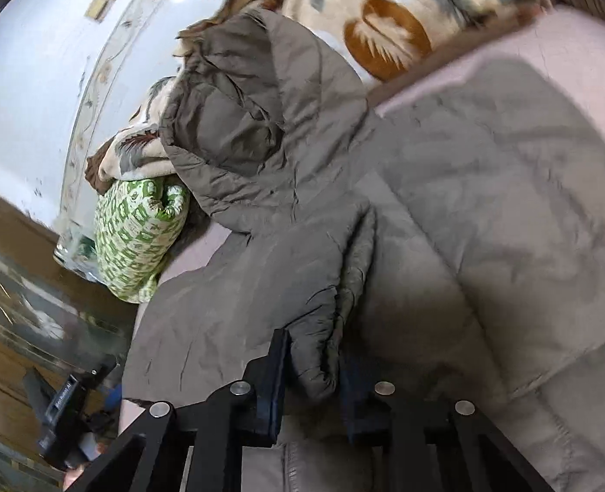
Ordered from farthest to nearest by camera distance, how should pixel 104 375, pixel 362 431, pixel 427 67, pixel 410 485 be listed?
pixel 427 67, pixel 104 375, pixel 362 431, pixel 410 485

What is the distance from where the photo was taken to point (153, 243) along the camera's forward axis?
51.3 centimetres

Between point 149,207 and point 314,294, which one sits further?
point 149,207

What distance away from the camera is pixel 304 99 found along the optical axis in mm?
257

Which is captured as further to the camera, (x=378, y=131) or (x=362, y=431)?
(x=378, y=131)

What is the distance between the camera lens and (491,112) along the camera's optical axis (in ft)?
0.384

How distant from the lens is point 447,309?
0.103 meters

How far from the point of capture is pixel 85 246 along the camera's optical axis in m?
0.831

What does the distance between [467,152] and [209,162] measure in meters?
0.328

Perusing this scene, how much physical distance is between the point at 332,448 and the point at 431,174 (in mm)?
169

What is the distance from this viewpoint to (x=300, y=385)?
0.307 ft

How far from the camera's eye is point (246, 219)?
0.320 m

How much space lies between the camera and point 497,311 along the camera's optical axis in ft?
0.278

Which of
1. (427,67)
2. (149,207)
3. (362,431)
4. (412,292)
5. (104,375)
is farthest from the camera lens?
(149,207)

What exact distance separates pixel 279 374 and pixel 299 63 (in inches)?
11.34

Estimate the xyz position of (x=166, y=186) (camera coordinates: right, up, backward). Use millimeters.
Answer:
(-274, 124, -479)

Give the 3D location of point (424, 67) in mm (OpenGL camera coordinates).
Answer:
(163, 248, -277)

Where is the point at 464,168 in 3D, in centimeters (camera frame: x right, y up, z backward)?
(8.9, 4.5, -12.4)

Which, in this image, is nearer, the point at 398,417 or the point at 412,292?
the point at 398,417

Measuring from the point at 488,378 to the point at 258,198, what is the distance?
308mm

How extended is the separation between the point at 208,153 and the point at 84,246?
0.908 meters

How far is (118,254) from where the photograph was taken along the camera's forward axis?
54.1 cm

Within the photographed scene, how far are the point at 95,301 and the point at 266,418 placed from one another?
1.297 meters
